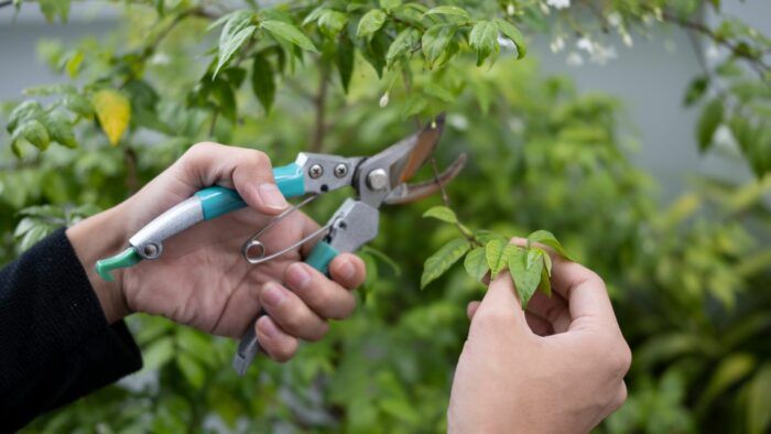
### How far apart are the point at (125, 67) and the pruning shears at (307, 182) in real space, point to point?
About 171 mm.

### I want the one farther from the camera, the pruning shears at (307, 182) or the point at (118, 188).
The point at (118, 188).

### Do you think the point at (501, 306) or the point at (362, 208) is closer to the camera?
The point at (501, 306).

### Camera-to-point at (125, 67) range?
About 733 mm.

